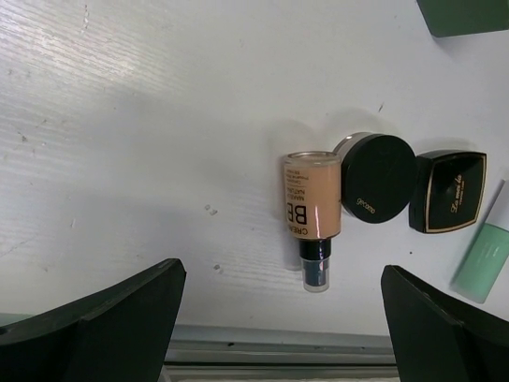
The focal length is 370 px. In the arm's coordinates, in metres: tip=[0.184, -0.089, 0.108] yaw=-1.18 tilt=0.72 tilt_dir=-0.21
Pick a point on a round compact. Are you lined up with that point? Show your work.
Round compact: pixel (380, 168)
Where the gripper would land if it went straight down: (218, 210)
Offset right in the picture ≈ 0.104 m
Offset up in the picture ≈ 0.024 m
Picture right, in the arm's axes = (cos(yaw), sin(yaw)) = (cos(-1.18), sin(-1.18)) = (0.381, -0.925)
Picture up, in the arm's axes = (-sin(yaw), cos(yaw)) = (0.925, 0.381)
Move = offset right · picture right + offset up · picture up = 0.104 · (0.381, -0.925) + 0.024 · (0.925, 0.381) = (0.062, -0.087) m
New position = tip + move = (0.184, -0.089) + (0.062, -0.087) = (0.246, -0.176) m
Length of the move = √(0.062² + (-0.087)²) = 0.107 m
Lined up (within 0.02 m)? 0.107 ≥ 0.02, so no
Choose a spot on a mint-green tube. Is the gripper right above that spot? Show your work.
Mint-green tube: pixel (486, 257)
Where the gripper would land if it went straight down: (218, 210)
Offset right in the picture ≈ 0.239 m
Offset up in the picture ≈ -0.066 m
Picture right, in the arm's axes = (cos(yaw), sin(yaw)) = (cos(-1.18), sin(-1.18)) = (0.381, -0.925)
Picture up, in the arm's axes = (-sin(yaw), cos(yaw)) = (0.925, 0.381)
Move = offset right · picture right + offset up · picture up = 0.239 · (0.381, -0.925) + (-0.066) · (0.925, 0.381) = (0.030, -0.246) m
New position = tip + move = (0.184, -0.089) + (0.030, -0.246) = (0.214, -0.335) m
Length of the move = √(0.030² + (-0.246)²) = 0.248 m
Lined up (within 0.02 m)? 0.248 ≥ 0.02, so no
